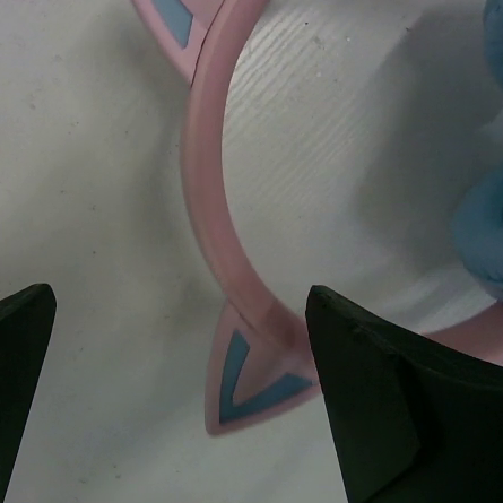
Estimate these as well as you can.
1. What distance is the pink headband @ (200, 12) from the camera at?
12.5 cm
2. Give the lateral move that would center the gripper on the pink headband @ (200, 12).
right: 0.7 cm
